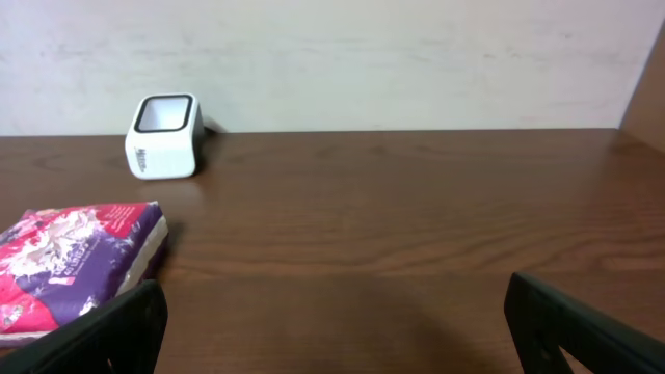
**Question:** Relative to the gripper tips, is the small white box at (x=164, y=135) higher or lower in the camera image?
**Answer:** Higher.

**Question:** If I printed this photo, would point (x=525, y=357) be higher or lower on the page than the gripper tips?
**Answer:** Lower.

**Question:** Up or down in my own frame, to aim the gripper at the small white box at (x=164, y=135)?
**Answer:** Down.

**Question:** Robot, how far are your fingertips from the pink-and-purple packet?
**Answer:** 259 mm.

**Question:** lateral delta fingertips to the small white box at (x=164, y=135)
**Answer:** Left: 222 mm.

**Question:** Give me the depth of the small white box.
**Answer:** 448 mm.

